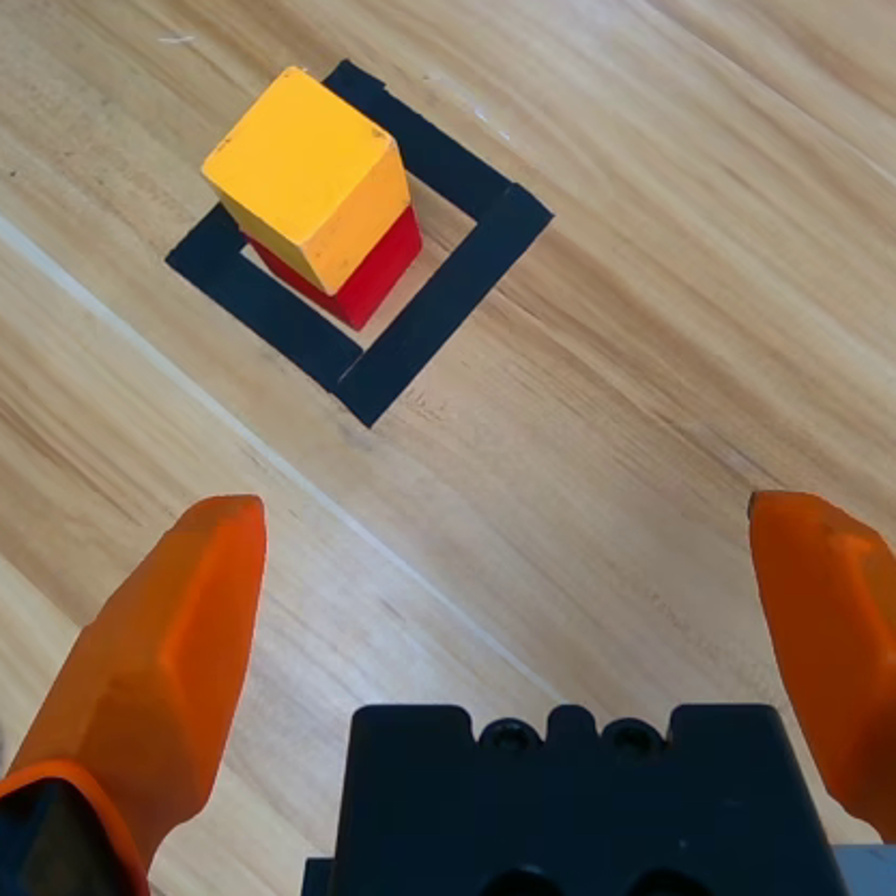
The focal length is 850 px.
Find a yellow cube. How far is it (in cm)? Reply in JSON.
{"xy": [306, 172], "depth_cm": 22.7}
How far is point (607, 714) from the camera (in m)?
0.28
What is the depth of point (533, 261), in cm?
30.3
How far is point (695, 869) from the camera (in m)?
0.07
